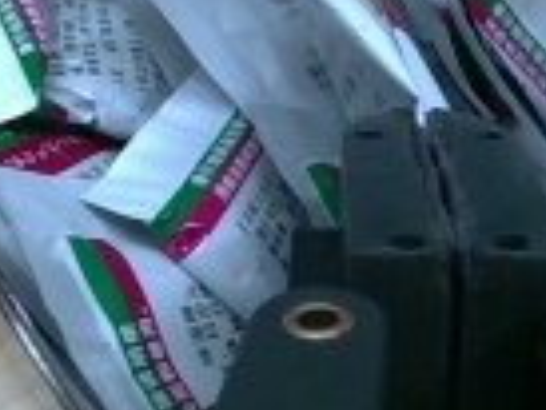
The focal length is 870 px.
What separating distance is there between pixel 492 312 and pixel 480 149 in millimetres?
28

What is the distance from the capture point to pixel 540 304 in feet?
0.258

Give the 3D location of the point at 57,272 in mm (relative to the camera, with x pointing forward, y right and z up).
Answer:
(101, -24, -7)

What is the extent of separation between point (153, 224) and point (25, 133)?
0.114 ft

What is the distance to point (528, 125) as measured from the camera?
14.6 centimetres

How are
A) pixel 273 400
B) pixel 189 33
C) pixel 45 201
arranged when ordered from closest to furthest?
pixel 273 400
pixel 45 201
pixel 189 33

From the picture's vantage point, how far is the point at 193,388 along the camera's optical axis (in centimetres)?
10.5

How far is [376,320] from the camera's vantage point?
7.3 cm

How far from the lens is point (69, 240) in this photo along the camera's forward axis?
0.104 metres

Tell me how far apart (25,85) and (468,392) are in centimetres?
8.3

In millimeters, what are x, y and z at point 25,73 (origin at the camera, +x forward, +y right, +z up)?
(133, -37, 20)

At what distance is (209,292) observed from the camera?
4.59 inches

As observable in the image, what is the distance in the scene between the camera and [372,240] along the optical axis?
81 millimetres

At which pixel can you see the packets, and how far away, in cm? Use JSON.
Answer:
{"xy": [328, 17], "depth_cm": 13.7}

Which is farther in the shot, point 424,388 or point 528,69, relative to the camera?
point 528,69

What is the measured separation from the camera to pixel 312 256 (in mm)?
95

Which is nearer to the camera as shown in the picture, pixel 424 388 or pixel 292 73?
pixel 424 388

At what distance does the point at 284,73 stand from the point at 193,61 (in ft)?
0.059
